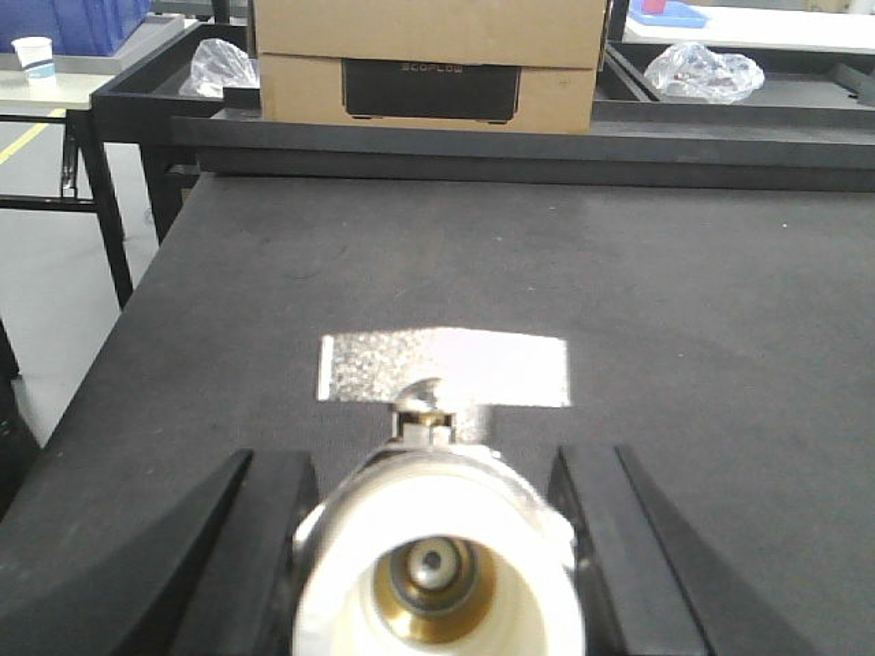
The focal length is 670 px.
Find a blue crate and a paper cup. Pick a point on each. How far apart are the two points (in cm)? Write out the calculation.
Blue crate: pixel (92, 28), depth ≈ 131.5 cm
Paper cup: pixel (32, 48), depth ≈ 124.8 cm
Offset across the image ≈ 10.1 cm
Depth offset = 131.5 - 124.8 = 6.7 cm
Distance = sqrt(offset across the image^2 + depth offset^2) = sqrt(10.1^2 + 6.7^2) = 12.1 cm
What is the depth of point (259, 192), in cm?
90.4
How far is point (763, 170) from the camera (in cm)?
95.7
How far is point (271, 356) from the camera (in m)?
0.62
